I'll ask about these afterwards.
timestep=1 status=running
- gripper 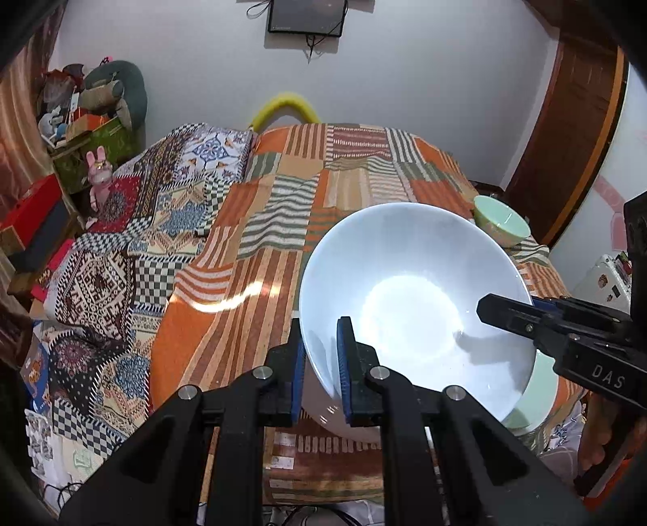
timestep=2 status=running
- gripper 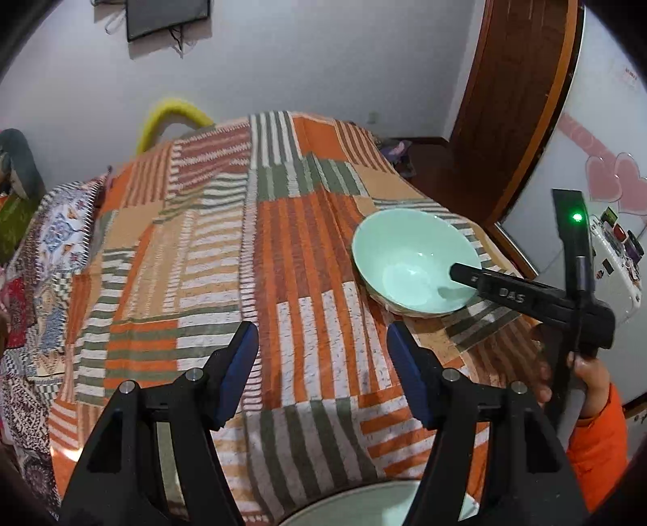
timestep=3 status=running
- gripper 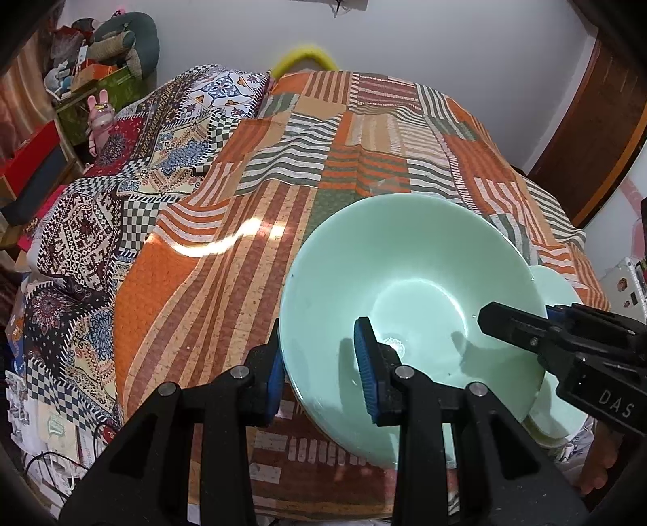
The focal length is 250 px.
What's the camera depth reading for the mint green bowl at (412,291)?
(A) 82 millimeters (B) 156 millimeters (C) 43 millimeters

(B)

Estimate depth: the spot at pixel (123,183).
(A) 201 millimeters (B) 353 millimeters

(B)

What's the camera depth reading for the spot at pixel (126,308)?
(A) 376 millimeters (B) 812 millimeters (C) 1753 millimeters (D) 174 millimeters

(D)

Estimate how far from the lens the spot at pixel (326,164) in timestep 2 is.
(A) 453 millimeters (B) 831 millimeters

(A)

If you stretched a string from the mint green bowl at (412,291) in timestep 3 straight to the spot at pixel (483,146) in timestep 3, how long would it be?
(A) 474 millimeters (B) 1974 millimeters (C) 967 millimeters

(A)

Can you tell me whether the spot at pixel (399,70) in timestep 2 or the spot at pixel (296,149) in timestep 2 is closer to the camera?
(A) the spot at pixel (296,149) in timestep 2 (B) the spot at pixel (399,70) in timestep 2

(A)

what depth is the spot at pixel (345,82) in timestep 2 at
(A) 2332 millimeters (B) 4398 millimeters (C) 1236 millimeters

(C)

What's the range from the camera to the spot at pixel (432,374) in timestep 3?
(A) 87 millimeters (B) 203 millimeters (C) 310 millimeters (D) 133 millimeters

(D)

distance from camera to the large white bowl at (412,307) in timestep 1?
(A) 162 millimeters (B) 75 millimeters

(A)

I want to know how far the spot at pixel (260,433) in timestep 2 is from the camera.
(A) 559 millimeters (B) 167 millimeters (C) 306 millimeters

(B)

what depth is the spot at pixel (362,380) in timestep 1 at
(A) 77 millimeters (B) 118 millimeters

(A)

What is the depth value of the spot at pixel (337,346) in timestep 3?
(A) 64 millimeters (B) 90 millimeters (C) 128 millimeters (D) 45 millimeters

(C)

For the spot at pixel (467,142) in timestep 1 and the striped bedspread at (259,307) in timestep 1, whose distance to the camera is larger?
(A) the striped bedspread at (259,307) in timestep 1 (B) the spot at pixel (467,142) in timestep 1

(B)

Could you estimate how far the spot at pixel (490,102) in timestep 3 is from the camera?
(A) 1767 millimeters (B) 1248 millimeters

(B)

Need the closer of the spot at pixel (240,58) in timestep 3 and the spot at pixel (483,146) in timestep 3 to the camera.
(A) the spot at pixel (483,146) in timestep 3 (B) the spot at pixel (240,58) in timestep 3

(A)

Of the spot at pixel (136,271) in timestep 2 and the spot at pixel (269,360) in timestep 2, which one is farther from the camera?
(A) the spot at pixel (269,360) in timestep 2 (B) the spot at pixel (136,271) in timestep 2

(B)

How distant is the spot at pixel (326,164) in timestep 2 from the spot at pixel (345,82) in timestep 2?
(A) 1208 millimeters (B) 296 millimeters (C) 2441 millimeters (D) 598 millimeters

(A)

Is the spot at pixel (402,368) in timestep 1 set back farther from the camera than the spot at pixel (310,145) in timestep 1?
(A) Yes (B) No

(B)

